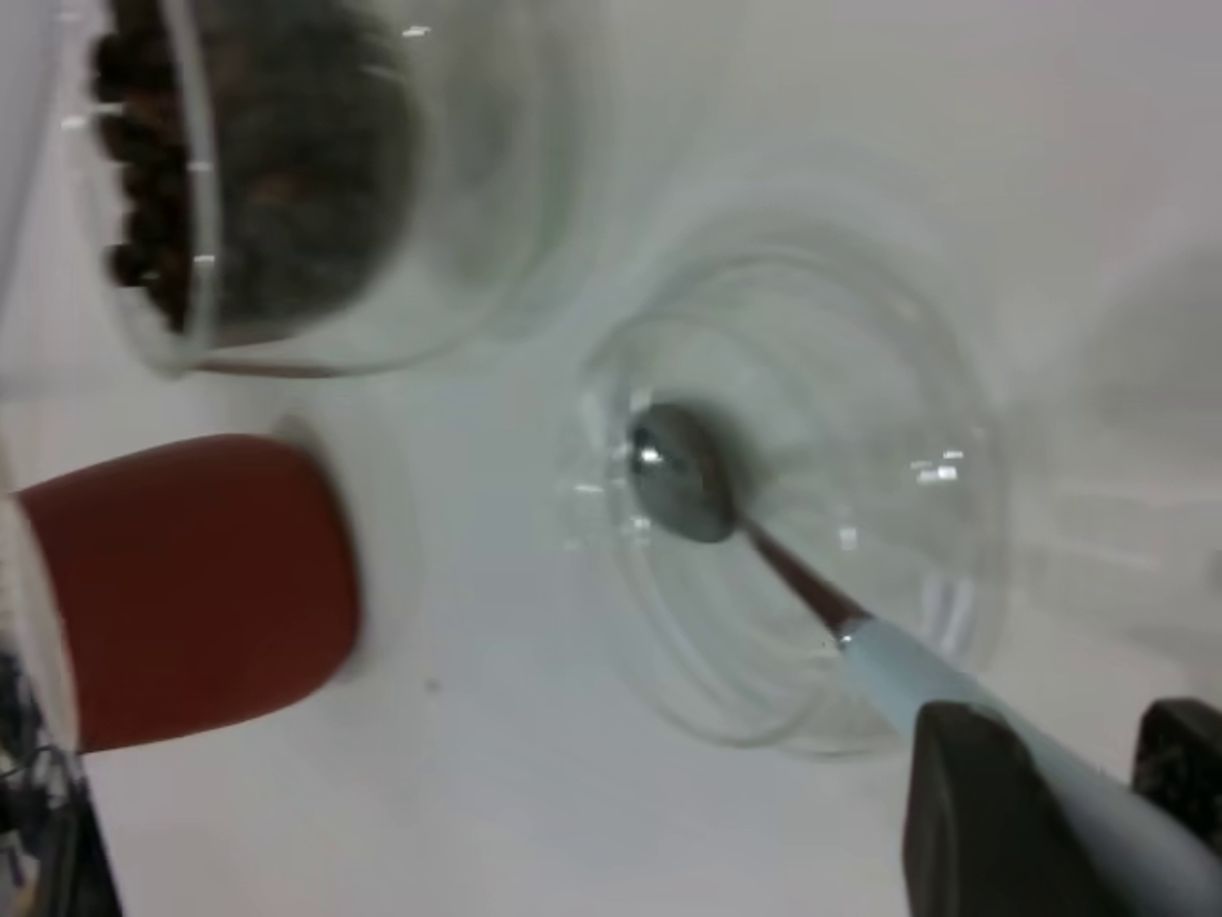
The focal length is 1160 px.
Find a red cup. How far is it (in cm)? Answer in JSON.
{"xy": [197, 558], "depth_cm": 34.2}
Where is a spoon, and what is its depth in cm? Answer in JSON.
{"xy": [1156, 864], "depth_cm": 9.9}
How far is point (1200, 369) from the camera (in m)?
0.144
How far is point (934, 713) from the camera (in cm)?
12.0
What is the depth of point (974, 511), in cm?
17.5
